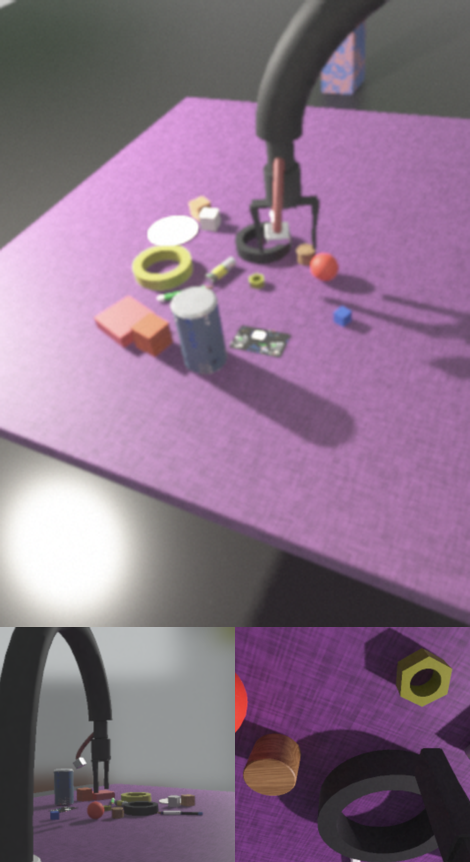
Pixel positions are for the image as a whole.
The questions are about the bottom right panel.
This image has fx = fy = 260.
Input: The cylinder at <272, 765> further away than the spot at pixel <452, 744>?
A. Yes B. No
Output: B
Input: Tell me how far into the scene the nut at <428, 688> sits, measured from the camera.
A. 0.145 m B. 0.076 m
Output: A
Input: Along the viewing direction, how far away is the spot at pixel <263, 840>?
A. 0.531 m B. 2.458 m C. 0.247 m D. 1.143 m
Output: C
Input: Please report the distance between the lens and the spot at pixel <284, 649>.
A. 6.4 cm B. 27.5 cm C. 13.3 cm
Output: C
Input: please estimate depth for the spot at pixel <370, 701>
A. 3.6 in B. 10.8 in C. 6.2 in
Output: C
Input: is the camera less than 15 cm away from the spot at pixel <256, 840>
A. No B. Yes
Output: A
